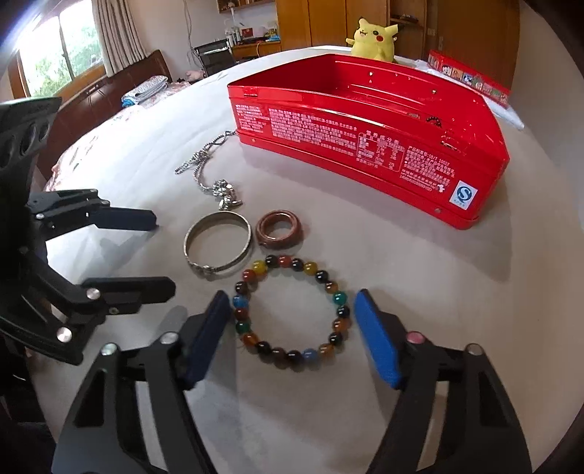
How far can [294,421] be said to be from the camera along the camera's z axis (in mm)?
80

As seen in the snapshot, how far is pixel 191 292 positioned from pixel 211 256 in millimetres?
28

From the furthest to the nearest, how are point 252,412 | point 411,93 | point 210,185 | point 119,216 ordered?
point 411,93 > point 210,185 > point 119,216 > point 252,412

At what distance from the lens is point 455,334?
3.71 inches

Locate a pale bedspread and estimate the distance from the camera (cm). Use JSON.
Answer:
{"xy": [419, 255], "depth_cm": 12.6}

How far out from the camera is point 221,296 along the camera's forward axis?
106 mm

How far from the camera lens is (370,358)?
0.095 m

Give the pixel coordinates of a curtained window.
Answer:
(54, 47)

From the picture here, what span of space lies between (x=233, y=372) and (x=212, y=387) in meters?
0.015

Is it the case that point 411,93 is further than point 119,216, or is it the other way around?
point 411,93

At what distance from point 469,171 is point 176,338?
0.571ft

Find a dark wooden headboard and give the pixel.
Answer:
(106, 91)

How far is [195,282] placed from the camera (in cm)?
12.8

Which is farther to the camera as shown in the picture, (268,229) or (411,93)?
(411,93)

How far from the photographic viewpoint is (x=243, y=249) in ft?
0.439

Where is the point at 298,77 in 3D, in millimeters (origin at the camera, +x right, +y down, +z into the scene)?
(7, -218, 245)

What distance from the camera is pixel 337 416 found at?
80mm

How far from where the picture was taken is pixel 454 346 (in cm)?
9.0

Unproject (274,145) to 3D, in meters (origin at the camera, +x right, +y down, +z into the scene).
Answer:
(-0.017, -0.087, 0.195)

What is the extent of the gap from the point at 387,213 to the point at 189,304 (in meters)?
0.144
